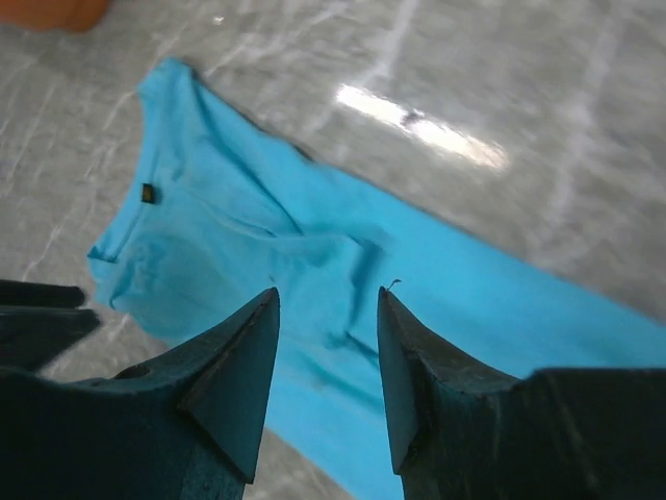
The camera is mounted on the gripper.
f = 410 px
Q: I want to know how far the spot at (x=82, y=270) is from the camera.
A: That's 41.2 centimetres.
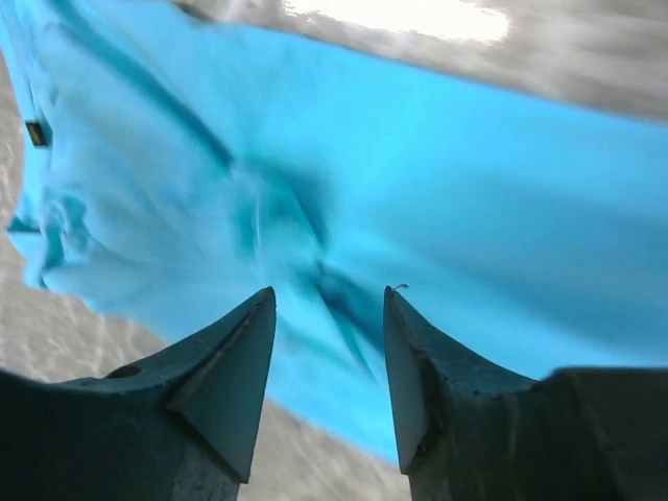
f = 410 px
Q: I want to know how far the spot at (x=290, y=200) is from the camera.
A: That's 19.4 centimetres.
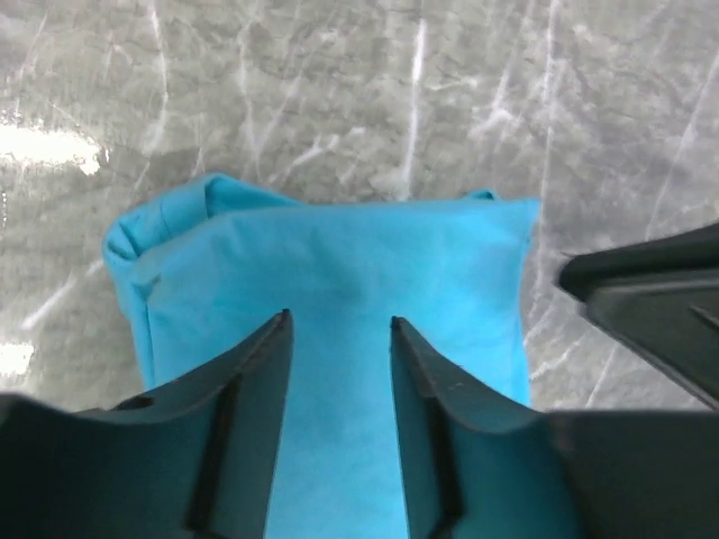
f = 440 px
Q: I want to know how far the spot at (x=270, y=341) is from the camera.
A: That's 11.5 centimetres.
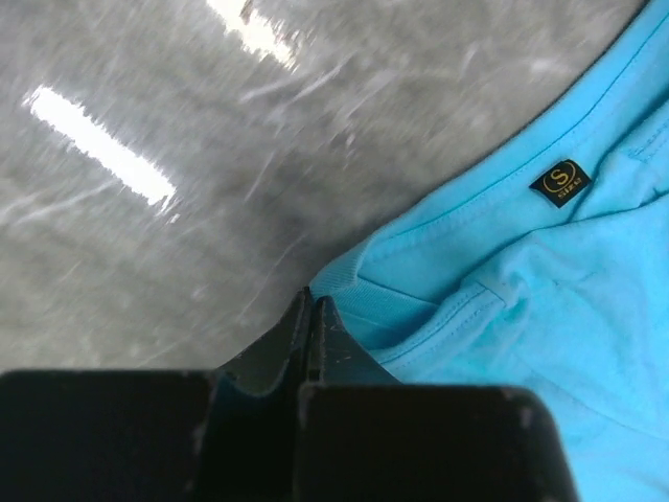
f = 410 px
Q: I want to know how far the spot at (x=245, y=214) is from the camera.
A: That's 14.7 centimetres.
